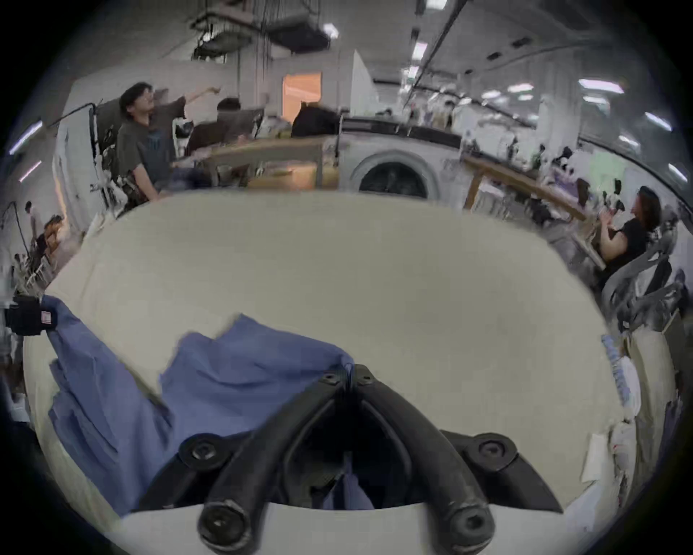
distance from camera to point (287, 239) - 412 mm
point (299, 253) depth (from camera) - 374 mm
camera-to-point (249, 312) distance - 260 mm
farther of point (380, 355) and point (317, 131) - point (317, 131)
